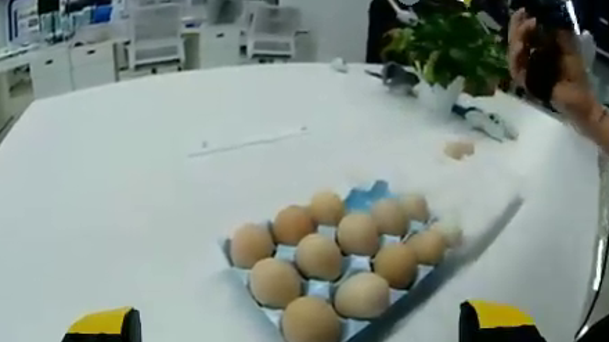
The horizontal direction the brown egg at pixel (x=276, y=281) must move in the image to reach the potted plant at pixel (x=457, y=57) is right.
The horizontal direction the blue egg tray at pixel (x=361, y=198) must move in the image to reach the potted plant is right.
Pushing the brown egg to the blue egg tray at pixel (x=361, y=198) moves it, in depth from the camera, farther
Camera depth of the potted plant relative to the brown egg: farther.
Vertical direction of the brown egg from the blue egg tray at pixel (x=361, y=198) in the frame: down
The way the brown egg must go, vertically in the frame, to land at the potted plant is up.
